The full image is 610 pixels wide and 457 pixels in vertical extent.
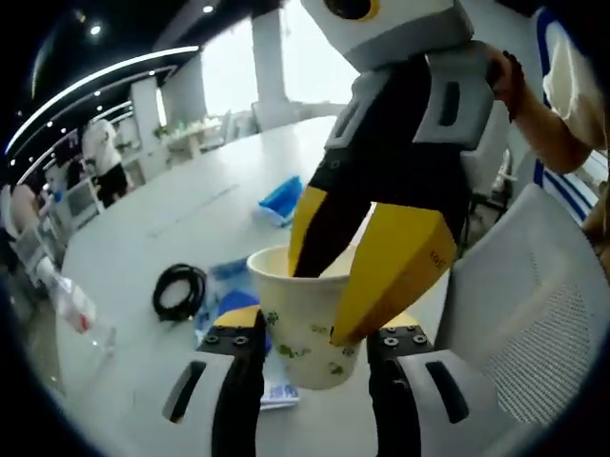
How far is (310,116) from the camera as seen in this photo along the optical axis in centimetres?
238.9

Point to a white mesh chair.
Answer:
(534,313)

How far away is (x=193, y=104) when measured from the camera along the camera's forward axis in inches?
143.52

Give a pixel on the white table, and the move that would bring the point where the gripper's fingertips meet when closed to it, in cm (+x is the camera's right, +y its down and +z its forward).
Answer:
[144, 239], offset (-41.8, -0.8, 24.9)

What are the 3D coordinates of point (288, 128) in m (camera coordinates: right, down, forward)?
(-0.185, -0.707, 1.392)

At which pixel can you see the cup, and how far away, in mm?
(311, 325), 79 mm

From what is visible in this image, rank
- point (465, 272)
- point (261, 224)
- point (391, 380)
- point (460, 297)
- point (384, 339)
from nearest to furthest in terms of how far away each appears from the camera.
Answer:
point (391, 380) → point (384, 339) → point (460, 297) → point (465, 272) → point (261, 224)

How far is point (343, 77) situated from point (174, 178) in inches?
84.50

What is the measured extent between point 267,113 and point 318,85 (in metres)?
1.239

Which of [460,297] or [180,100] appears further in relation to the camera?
[180,100]

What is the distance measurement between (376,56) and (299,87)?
281.6cm

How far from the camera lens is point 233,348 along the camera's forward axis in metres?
0.068

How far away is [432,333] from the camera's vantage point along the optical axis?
0.610ft

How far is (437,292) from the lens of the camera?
9.19 inches

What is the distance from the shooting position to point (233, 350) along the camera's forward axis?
6.7 cm

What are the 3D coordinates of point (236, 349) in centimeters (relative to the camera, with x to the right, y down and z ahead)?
(-3.2, 5.3, 6.7)

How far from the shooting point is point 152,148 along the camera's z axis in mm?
2117

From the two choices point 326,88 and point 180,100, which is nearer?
point 326,88

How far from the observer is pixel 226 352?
6.4 centimetres

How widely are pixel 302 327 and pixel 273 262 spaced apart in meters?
0.048
